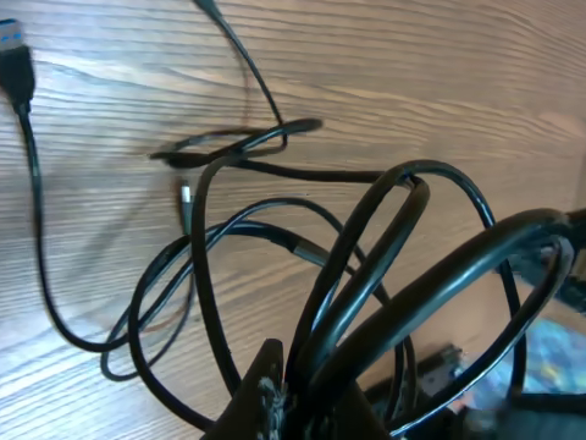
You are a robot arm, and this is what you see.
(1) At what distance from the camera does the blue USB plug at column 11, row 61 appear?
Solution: 0.226 meters.
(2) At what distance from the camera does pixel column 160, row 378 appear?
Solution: 0.332 meters.
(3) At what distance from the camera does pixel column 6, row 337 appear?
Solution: 0.260 meters.
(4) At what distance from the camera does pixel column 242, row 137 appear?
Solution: 0.325 meters.
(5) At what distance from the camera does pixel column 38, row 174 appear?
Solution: 0.250 meters.
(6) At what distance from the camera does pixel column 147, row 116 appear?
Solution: 0.279 meters.
